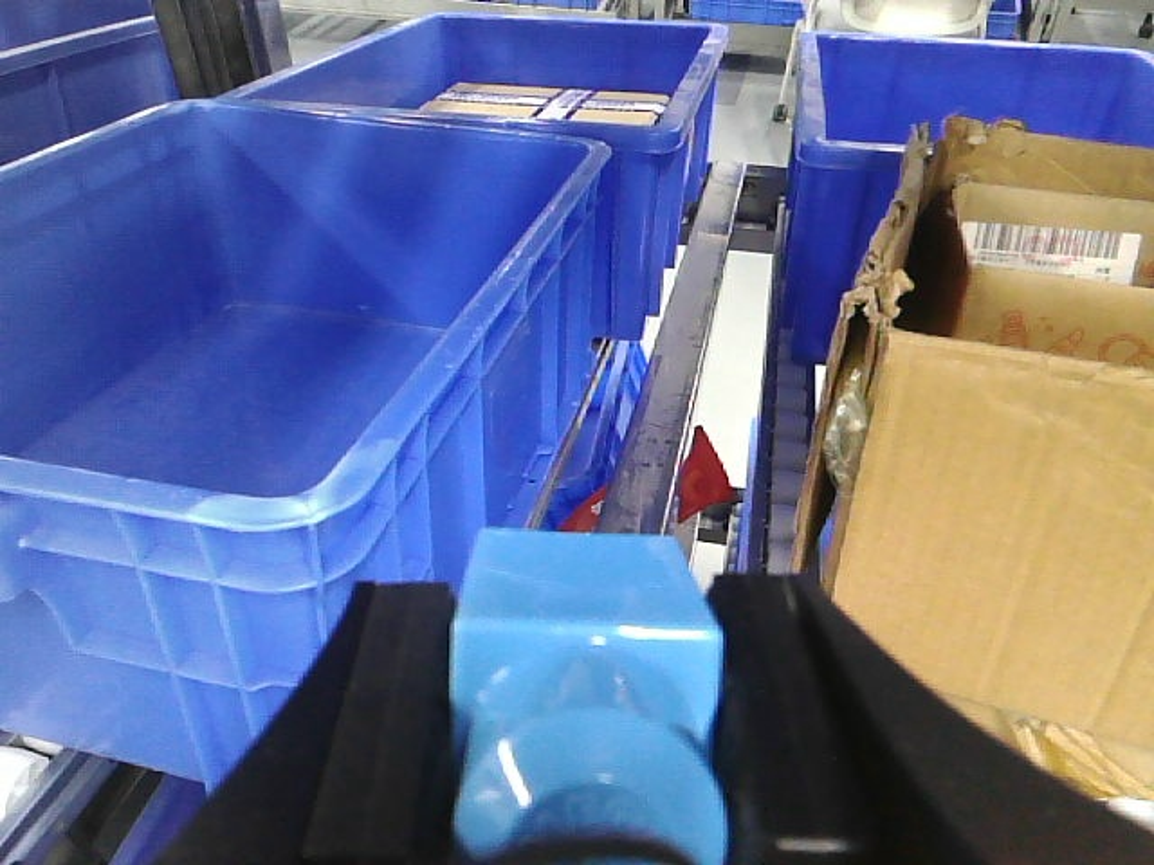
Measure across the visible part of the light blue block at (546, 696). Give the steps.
Real span ≈ 2.8 cm
Edges: (451, 696), (718, 696)
Span in pixels = 718 − 451 = 267 px
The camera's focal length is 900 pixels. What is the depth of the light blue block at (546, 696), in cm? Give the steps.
Distance from the camera = focal length × real span / span in pixels = 900 × 2.8 / 267 = 9.4 cm
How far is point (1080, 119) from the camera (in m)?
0.980
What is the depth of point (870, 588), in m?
0.340
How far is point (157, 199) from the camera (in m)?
0.592
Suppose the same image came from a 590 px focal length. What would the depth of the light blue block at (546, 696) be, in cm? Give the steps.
Distance from the camera = focal length × real span / span in pixels = 590 × 2.8 / 267 = 6.2 cm
